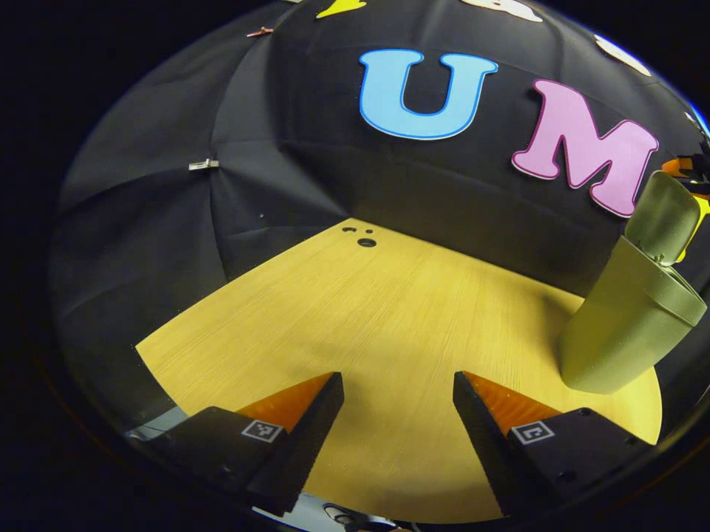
Checking: how far is point [526, 403] from the wooden desktop @ [379, 326]? Answer: 0.331 metres.
What's the extra depth of point [452, 251] beyond point [264, 283]? Answer: 0.241 metres.
In this photo, does the wooden desktop @ [379, 326] lie less than 0.9 metres from the point the shot was taken from? Answer: Yes.
Could you estimate how far point [353, 181] is from the camera? Answer: 0.664 metres.
Distance of point [375, 125] from the lens? Answer: 0.509 metres.
